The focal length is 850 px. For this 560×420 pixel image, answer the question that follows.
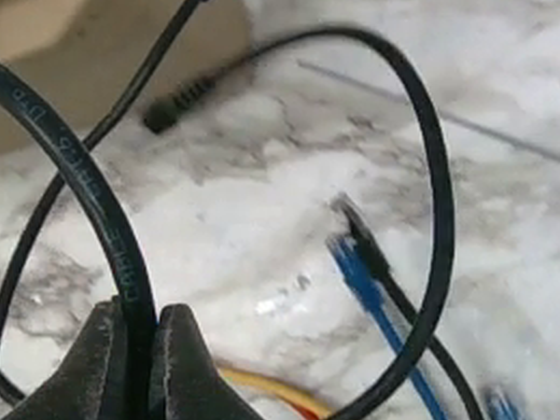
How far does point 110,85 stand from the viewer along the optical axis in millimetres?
441

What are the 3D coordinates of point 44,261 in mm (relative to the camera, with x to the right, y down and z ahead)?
(-154, 34, 541)

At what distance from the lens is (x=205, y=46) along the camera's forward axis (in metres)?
0.442

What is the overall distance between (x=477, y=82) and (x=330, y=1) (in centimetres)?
9.7

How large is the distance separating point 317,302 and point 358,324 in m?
0.025

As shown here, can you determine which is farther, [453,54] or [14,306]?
[14,306]

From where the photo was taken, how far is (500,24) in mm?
442

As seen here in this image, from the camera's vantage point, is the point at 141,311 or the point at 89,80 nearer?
the point at 141,311

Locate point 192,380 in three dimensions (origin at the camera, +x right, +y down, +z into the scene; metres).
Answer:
(-0.011, 0.021, 0.103)

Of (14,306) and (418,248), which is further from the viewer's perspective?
(14,306)

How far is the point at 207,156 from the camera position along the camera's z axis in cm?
50.2

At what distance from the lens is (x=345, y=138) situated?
0.468 m

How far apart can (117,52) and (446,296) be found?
20.2cm

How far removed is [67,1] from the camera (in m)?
0.318

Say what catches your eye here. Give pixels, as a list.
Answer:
- loose black cable (57, 151)

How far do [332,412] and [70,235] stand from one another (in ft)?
0.675

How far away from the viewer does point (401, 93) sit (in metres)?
0.459

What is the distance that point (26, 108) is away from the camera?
0.434 feet
